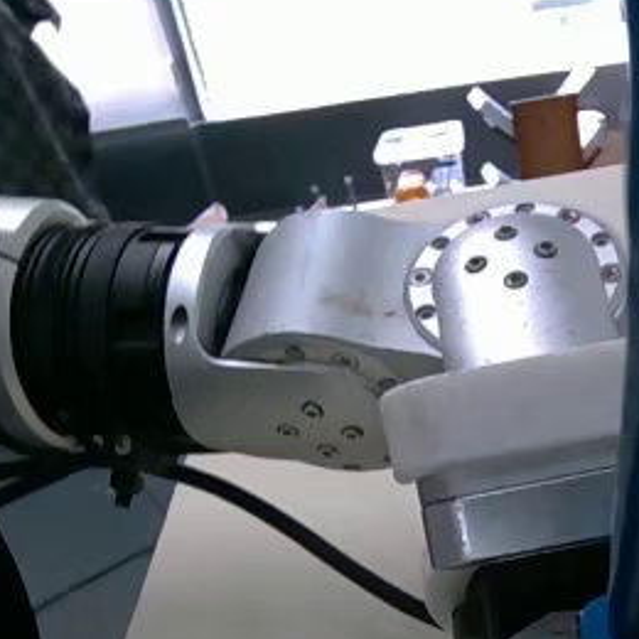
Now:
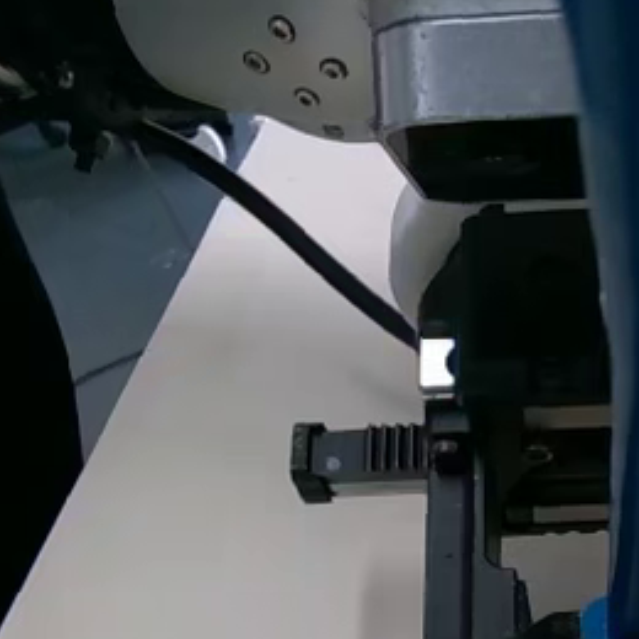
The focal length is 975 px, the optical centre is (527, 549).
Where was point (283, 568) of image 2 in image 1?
out of view
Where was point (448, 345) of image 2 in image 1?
out of view
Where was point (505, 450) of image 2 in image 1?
out of view
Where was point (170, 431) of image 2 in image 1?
out of view
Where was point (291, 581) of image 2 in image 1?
out of view
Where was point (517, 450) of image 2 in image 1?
out of view
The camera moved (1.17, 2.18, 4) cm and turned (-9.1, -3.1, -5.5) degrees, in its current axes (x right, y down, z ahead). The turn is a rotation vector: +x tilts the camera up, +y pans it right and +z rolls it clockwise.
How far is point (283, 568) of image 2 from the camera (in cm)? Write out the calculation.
Same point in image 1: out of view, so can't triangulate
Depth by eye: about 20.2 cm
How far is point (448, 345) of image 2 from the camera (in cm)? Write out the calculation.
Same point in image 1: out of view, so can't triangulate
Depth by eye: about 14.5 cm
